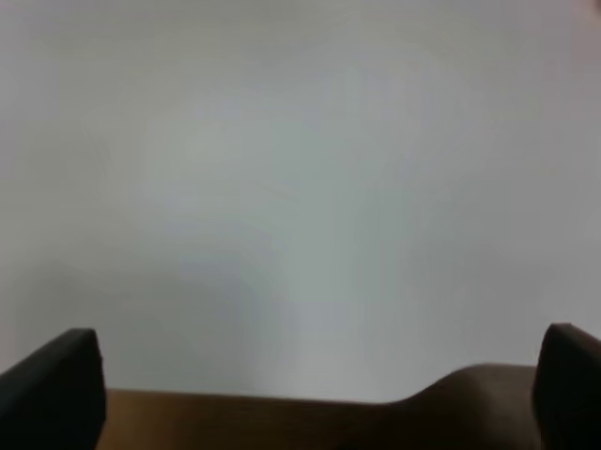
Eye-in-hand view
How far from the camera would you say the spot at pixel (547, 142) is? 13.2 in
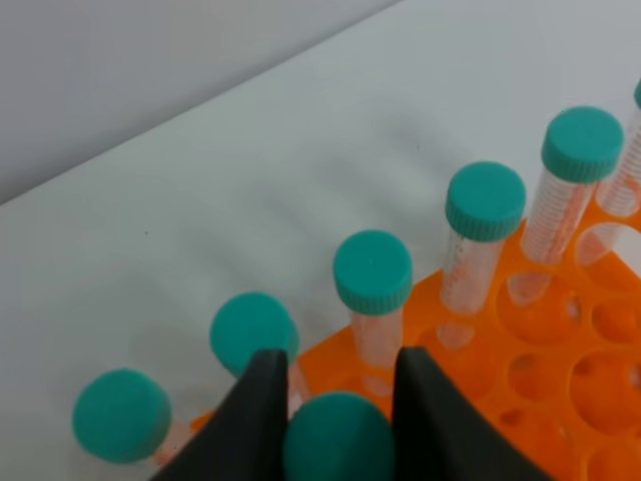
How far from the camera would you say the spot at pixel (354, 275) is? 6.4 in
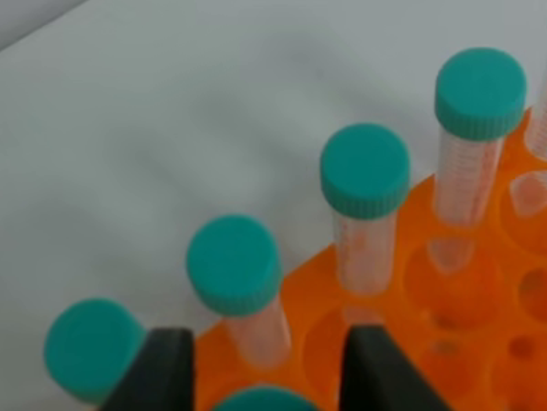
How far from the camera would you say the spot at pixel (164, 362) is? 4.2 in
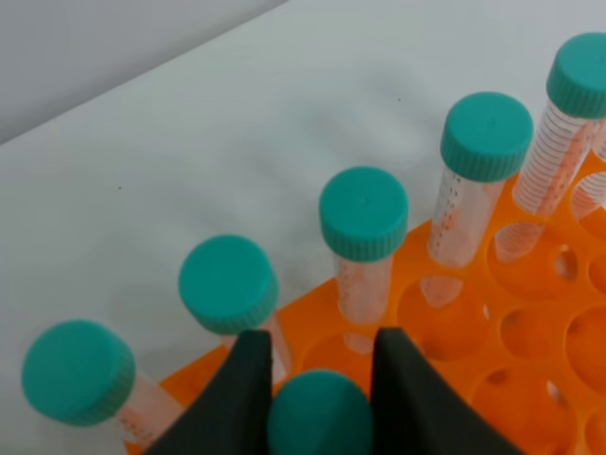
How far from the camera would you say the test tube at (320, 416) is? 4.2 in
